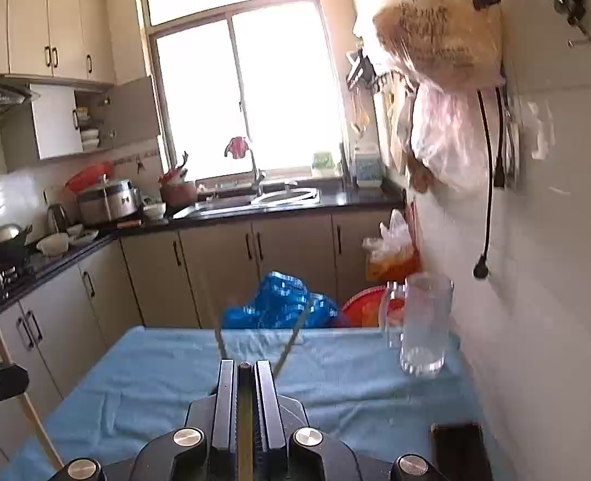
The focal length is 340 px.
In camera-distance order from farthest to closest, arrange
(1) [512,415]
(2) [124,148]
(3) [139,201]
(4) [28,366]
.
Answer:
(2) [124,148] > (3) [139,201] > (4) [28,366] > (1) [512,415]

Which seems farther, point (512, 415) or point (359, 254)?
point (359, 254)

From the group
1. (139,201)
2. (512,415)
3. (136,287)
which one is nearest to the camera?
(512,415)

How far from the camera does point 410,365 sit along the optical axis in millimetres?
518

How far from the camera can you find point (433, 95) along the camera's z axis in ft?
2.026

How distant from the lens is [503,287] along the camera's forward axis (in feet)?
1.932

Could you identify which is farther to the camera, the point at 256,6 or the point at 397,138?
the point at 256,6

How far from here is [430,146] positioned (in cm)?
65.8

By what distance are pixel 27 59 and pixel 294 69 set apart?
1502 mm

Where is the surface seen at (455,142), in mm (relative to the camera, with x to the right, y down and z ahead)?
(341, -210, 634)

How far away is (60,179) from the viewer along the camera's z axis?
1.768 m

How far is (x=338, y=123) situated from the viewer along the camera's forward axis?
1.976m

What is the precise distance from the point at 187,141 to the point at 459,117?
1848 millimetres

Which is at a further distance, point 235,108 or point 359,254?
point 235,108

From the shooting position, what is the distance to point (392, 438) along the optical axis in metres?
0.385

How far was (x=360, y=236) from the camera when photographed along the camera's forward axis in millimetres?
1514

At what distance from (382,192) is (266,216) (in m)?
0.618

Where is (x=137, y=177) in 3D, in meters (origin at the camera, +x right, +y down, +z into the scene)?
(-1.028, -0.442, 2.052)

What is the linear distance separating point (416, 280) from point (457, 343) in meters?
0.196

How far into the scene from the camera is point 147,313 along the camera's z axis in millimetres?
1737

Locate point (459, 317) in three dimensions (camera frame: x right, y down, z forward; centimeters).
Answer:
(46.0, 19.3, 84.1)

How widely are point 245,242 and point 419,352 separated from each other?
1161mm

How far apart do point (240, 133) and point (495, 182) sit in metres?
1.746
